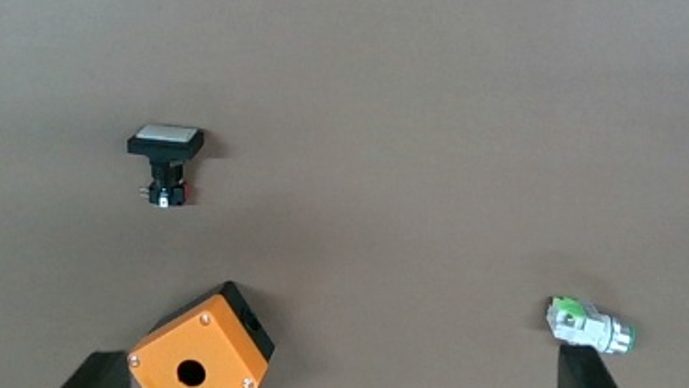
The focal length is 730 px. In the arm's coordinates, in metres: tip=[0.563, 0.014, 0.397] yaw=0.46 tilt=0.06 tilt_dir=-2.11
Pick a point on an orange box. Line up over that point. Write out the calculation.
Orange box: at (204, 359)
Spot straight below the gripper: (408, 108)
Offset right in the picture ~ -0.152 m
Offset up in the picture ~ -0.176 m
Picture right, in the arm's axes = (cos(yaw), sin(yaw)) = (cos(0.46), sin(0.46)) = (0.896, 0.444)
Picture up, in the arm's axes = (-sin(yaw), cos(yaw)) = (-0.444, 0.896)
Move = offset right * picture right + offset up * picture up = -0.152 * (0.896, 0.444) + (-0.176) * (-0.444, 0.896) = (-0.058, -0.225) m
Goal = tip + move = (0.563, 0.014) + (-0.058, -0.225) = (0.505, -0.211) m
Distance to move = sqrt((-0.058)**2 + (-0.225)**2) = 0.232 m
Lined up already (within 0.02 m)? 0.232 >= 0.02, so no
